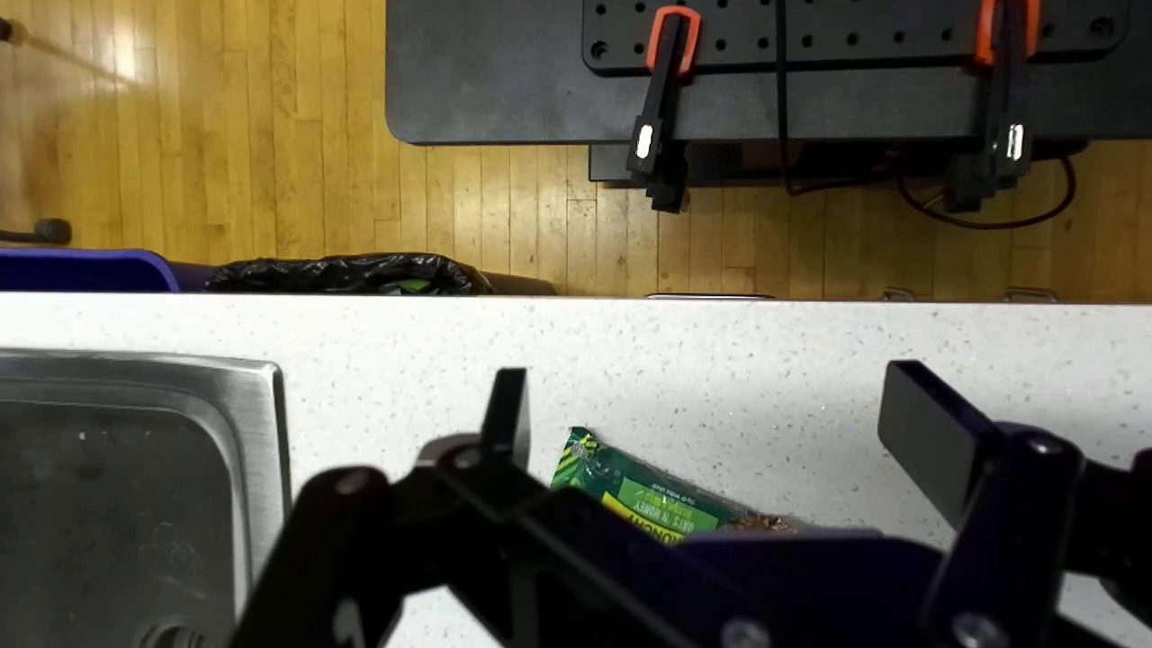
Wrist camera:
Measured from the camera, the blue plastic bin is 93.2 centimeters away.
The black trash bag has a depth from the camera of 80.2 centimeters.
